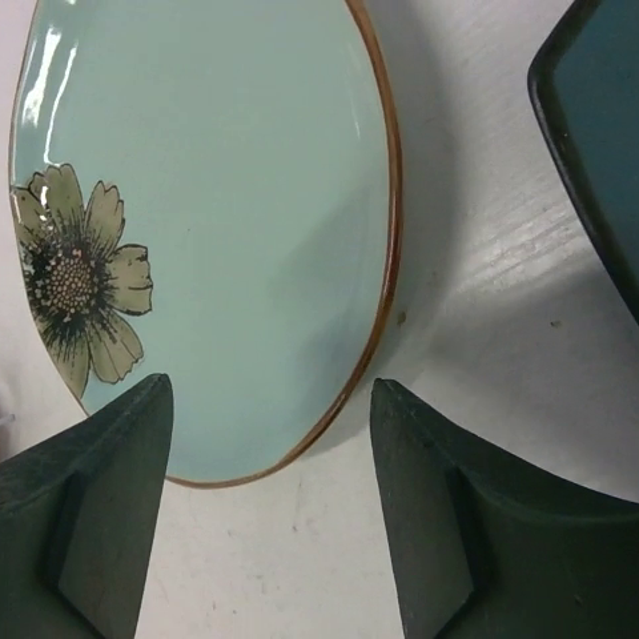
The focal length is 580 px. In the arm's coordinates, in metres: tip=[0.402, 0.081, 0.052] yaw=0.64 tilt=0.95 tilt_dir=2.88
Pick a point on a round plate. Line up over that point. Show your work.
Round plate: at (205, 143)
Spot straight below the gripper: (342, 364)
Error right in the picture ≈ -0.061 m
Error up in the picture ≈ 0.069 m
Picture right, in the arm's axes = (cos(yaw), sin(yaw)) = (cos(0.64), sin(0.64)) = (0.802, 0.597)
Picture up, in the arm's axes = (-sin(yaw), cos(yaw)) = (-0.597, 0.802)
Move = error right × picture right + error up × picture up = -0.061 × (0.802, 0.597) + 0.069 × (-0.597, 0.802) = (-0.090, 0.019) m
Target = tip + move = (0.402, 0.081) + (-0.090, 0.019) = (0.312, 0.100) m
Distance to move = √((-0.090)² + 0.019²) = 0.092 m
Lined up already (within 0.02 m)? 0.092 ≥ 0.02, so no
